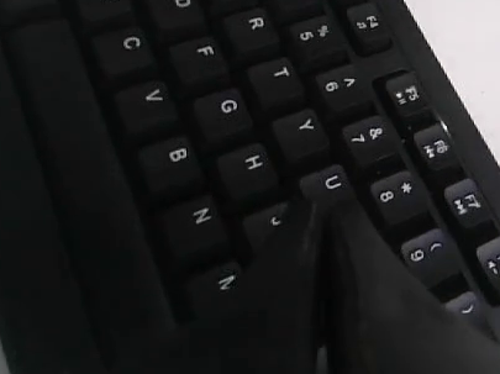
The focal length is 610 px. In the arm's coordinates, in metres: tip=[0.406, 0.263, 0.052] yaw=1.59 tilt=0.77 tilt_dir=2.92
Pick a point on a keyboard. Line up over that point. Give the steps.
Keyboard: at (175, 43)
Where the gripper would land: (279, 297)
Offset right in the image ≈ -0.034 m
Offset up in the image ≈ 0.074 m
Image right, in the arm's axes = (cos(yaw), sin(yaw)) = (cos(1.59), sin(1.59)) = (-0.019, 1.000)
Image up, in the arm's axes = (-sin(yaw), cos(yaw)) = (-1.000, -0.019)
Move = offset right × image right + offset up × image up = -0.034 × (-0.019, 1.000) + 0.074 × (-1.000, -0.019) = (-0.073, -0.035) m
Target = tip + move = (0.406, 0.263) + (-0.073, -0.035) = (0.333, 0.228) m
Length of the move = √((-0.073)² + (-0.035)²) = 0.081 m
Lined up before moving (within 0.02 m)? 0.081 ≥ 0.02, so no
